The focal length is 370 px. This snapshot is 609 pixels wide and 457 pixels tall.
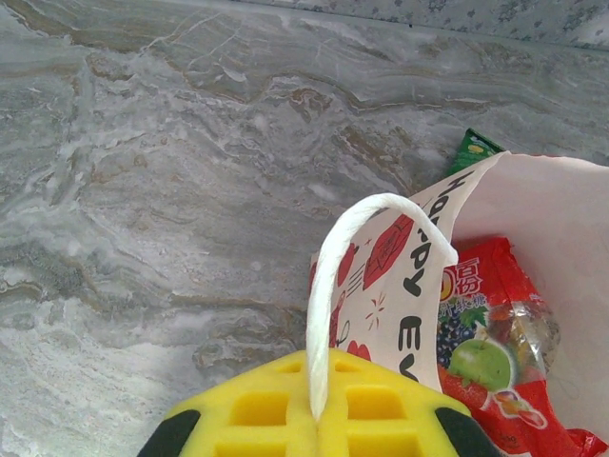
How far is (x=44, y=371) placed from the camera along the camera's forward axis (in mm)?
326

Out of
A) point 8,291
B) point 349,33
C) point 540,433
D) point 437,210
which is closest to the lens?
point 437,210

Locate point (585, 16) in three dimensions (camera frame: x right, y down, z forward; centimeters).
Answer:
(42.2, -32.4, 56.5)

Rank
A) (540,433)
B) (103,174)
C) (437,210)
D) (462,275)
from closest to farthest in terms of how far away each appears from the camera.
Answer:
(437,210) < (540,433) < (462,275) < (103,174)

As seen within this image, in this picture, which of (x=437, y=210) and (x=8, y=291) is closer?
(x=437, y=210)

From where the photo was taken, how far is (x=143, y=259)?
0.370m

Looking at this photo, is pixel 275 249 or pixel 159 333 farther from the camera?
pixel 275 249

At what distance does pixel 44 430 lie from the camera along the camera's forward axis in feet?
1.032

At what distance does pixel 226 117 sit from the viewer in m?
0.434

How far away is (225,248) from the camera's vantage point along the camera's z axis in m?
0.390

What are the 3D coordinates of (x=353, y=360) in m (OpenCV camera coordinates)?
(0.010, 0.029, 0.081)

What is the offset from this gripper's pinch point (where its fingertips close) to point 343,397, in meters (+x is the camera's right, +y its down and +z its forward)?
(0.005, -0.004, -0.025)

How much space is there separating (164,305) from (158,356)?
48 millimetres

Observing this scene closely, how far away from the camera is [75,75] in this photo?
16.20 inches

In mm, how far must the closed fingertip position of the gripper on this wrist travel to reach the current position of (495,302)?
206

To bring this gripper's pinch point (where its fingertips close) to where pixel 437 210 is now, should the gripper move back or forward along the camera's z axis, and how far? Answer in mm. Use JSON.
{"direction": "forward", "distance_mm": 68}

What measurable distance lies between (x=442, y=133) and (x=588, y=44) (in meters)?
0.359

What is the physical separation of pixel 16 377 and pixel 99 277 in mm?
104

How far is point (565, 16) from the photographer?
0.560 meters

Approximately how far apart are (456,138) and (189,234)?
35.8 cm

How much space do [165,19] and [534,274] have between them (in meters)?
0.488

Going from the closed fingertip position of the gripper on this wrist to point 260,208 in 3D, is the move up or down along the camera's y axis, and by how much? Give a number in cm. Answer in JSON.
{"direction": "up", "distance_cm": 5.8}

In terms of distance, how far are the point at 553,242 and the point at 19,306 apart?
443 millimetres

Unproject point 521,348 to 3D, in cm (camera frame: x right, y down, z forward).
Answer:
(13.3, 7.5, 23.2)

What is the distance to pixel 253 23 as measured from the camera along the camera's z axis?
1.579ft

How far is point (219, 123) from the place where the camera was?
43.0 cm

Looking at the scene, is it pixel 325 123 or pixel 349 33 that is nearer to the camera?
pixel 325 123
